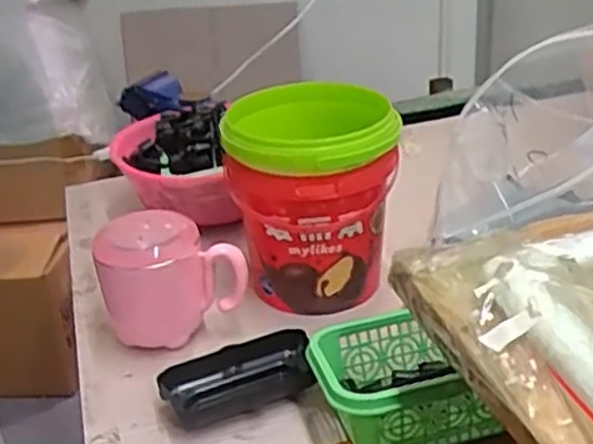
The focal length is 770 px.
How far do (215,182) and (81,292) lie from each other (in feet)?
0.506

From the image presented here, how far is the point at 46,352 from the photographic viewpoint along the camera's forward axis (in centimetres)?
164.3

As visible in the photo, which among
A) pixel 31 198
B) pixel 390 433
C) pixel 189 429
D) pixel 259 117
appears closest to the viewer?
pixel 390 433

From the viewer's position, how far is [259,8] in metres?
1.805

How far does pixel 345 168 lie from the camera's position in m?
0.553

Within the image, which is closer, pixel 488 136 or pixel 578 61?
pixel 488 136

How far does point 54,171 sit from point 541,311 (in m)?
0.973

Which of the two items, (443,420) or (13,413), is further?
(13,413)

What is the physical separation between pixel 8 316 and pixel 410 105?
1.018 m

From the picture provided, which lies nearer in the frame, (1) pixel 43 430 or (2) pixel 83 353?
(2) pixel 83 353

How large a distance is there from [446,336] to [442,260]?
55 mm

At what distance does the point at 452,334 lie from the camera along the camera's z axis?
366 mm

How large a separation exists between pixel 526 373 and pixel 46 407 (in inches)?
60.85

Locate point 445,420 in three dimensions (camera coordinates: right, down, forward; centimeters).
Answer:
(8.9, 11.9, 46.2)

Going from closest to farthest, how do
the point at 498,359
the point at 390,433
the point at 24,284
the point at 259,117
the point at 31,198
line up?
1. the point at 498,359
2. the point at 390,433
3. the point at 259,117
4. the point at 31,198
5. the point at 24,284

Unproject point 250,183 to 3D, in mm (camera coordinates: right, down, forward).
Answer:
(-34, -28, 570)

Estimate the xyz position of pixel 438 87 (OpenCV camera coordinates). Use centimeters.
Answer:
(19.5, -18.4, 105.7)

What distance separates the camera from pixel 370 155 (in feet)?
1.817

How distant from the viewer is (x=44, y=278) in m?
1.565

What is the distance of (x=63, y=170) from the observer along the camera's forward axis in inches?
48.49

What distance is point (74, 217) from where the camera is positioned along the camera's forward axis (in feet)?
2.648

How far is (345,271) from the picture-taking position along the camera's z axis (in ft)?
1.969

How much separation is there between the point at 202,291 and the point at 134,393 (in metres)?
0.089
